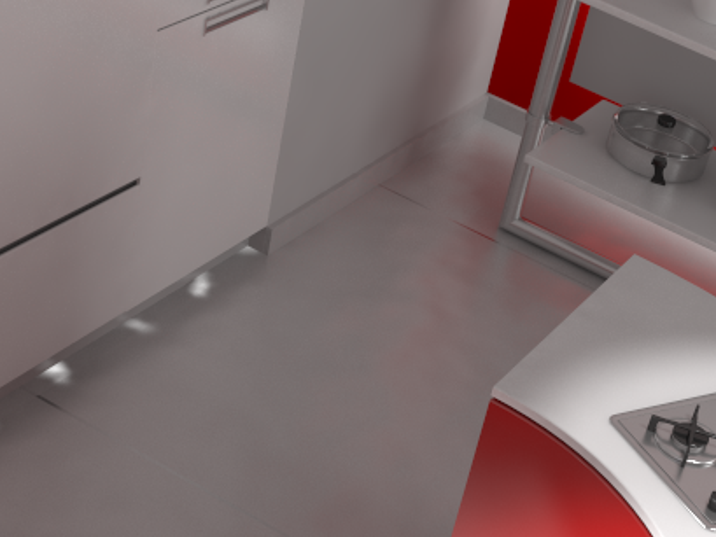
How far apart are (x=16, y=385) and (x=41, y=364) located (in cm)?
8

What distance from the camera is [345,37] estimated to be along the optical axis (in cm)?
433

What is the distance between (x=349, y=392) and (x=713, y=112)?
1490 mm

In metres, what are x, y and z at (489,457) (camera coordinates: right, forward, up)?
(0.23, 2.69, -0.33)

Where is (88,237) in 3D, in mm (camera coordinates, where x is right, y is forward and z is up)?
(-609, 3676, 70)

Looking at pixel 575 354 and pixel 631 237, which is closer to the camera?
pixel 575 354

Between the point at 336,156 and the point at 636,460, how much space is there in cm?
224

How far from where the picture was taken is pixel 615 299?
9.59 ft

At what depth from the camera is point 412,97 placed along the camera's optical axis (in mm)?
4878

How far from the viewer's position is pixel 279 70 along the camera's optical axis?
409 cm

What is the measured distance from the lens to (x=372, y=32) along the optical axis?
4450 mm

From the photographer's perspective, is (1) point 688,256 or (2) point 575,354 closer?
(2) point 575,354

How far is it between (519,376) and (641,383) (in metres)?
0.23

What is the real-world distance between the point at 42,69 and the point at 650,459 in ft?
4.98

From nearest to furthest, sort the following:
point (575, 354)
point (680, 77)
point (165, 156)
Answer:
1. point (575, 354)
2. point (165, 156)
3. point (680, 77)

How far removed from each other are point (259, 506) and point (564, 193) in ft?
6.30

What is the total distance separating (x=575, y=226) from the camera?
16.1 feet

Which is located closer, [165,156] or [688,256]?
[165,156]

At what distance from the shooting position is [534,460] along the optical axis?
262 centimetres

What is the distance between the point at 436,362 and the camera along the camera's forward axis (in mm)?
4167

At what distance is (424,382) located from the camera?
13.4ft

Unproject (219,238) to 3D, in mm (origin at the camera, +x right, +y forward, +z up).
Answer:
(-361, 4214, 77)

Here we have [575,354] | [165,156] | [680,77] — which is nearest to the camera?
[575,354]
